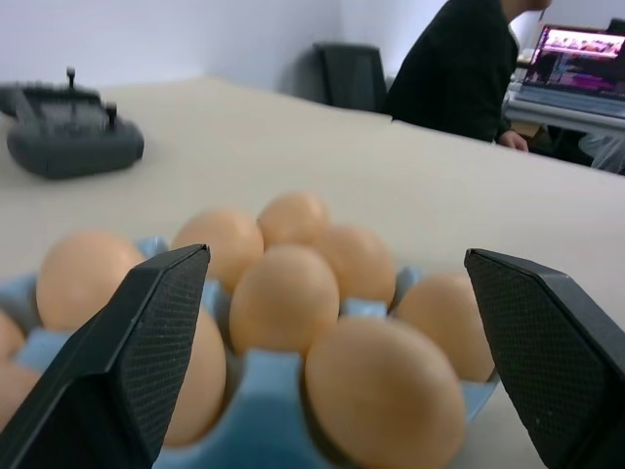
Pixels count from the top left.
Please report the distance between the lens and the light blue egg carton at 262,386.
11.2 centimeters or so.

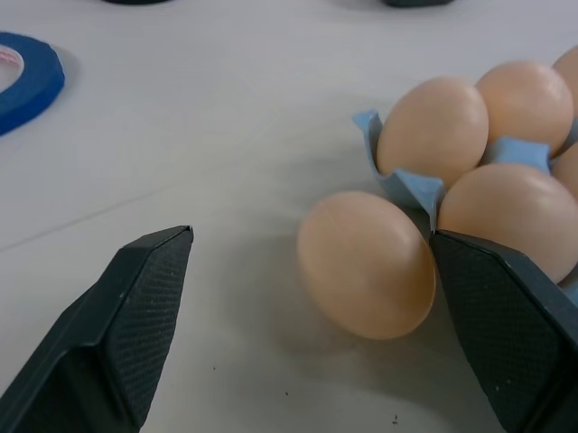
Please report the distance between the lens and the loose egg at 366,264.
9.4 centimeters or so.

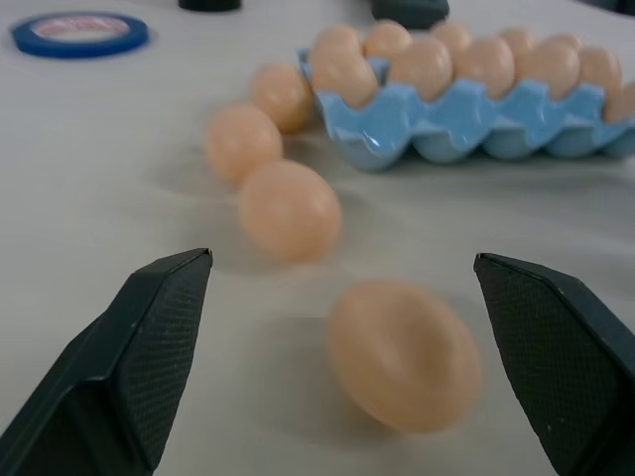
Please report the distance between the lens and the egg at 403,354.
10.4 centimeters or so.

